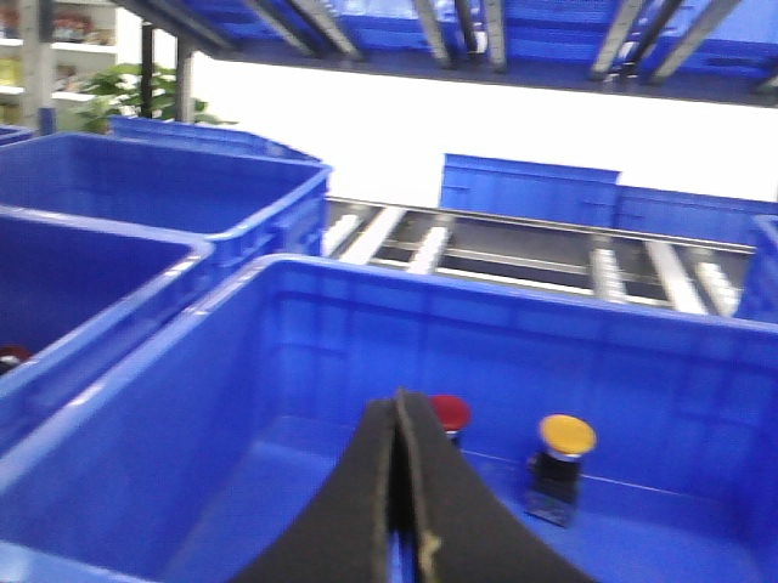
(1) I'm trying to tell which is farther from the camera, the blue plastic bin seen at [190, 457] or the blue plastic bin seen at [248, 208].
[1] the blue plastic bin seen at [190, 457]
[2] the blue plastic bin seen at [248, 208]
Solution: [2] the blue plastic bin seen at [248, 208]
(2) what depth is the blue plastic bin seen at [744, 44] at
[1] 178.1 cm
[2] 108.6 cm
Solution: [2] 108.6 cm
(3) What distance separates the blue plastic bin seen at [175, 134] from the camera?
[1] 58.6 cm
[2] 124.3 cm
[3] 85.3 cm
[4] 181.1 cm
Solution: [3] 85.3 cm
